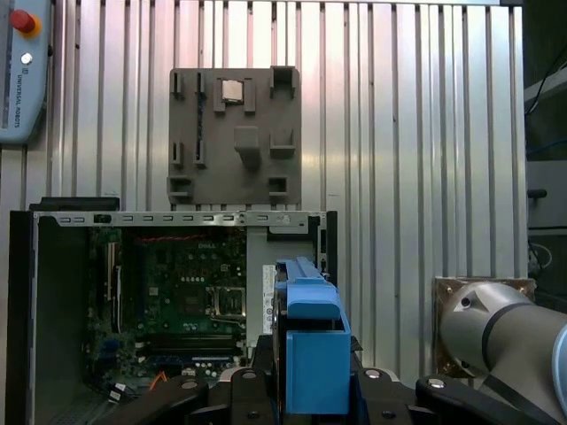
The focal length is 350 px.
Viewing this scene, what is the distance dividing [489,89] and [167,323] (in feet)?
2.115

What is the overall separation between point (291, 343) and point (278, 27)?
582mm

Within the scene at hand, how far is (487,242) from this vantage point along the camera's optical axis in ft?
1.877

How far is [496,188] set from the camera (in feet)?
1.889

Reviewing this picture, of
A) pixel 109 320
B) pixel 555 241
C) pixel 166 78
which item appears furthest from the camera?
pixel 555 241

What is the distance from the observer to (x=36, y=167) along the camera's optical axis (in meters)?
0.556

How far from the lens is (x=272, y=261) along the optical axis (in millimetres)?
403

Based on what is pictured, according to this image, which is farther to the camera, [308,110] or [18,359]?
[308,110]

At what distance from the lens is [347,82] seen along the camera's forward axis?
1.894ft

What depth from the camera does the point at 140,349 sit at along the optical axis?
1.706ft

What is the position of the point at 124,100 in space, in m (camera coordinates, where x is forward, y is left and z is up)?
(0.565, 0.254, 0.188)

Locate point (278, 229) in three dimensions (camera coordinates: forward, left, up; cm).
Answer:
(39.2, 0.3, -1.5)

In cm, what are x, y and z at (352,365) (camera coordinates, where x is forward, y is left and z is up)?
(12.4, -2.5, -5.3)

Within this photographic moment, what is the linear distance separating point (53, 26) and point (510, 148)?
77.8cm

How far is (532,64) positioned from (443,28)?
1.202 metres

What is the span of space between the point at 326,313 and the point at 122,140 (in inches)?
21.36

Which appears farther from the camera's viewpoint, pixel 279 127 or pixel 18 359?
pixel 279 127

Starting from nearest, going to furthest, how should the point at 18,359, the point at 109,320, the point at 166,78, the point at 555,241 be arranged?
1. the point at 18,359
2. the point at 109,320
3. the point at 166,78
4. the point at 555,241

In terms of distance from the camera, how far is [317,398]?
11.4cm

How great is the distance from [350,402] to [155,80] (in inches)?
22.82

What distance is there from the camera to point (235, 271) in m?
0.538

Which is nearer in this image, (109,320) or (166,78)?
(109,320)

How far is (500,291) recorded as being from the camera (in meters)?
0.517
